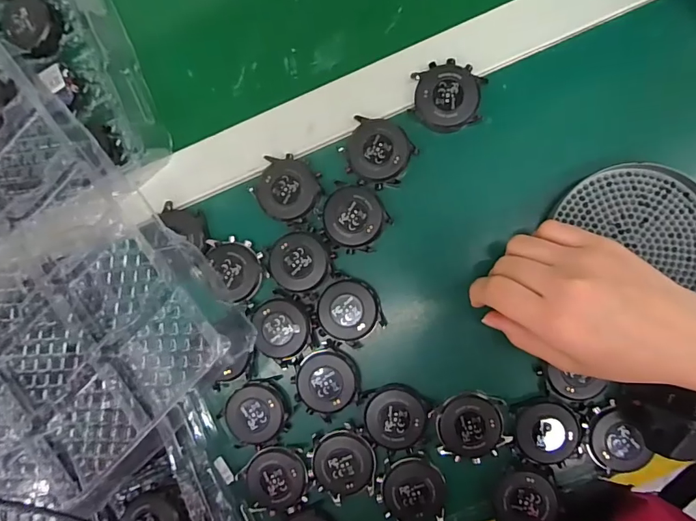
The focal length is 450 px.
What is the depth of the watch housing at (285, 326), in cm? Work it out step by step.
Edge pixels: (281, 297), (281, 362)
Actual size ~ 4.7 cm
Apparent size = 362 - 297 = 65 px
Depth = focal length * actual size / apparent size = 450 * 4.7 / 65 = 32.5 cm
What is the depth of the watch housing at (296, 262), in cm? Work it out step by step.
Edge pixels: (268, 261), (331, 261)
Actual size ~ 4.5 cm
Apparent size = 331 - 268 = 63 px
Depth = focal length * actual size / apparent size = 450 * 4.5 / 63 = 32.1 cm
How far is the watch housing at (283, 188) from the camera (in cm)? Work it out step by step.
Edge pixels: (288, 153), (288, 222)
Actual size ~ 4.9 cm
Apparent size = 222 - 153 = 69 px
Depth = focal length * actual size / apparent size = 450 * 4.9 / 69 = 32.0 cm
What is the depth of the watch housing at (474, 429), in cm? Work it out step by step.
Edge pixels: (435, 426), (504, 426)
Actual size ~ 4.8 cm
Apparent size = 504 - 435 = 69 px
Depth = focal length * actual size / apparent size = 450 * 4.8 / 69 = 31.3 cm
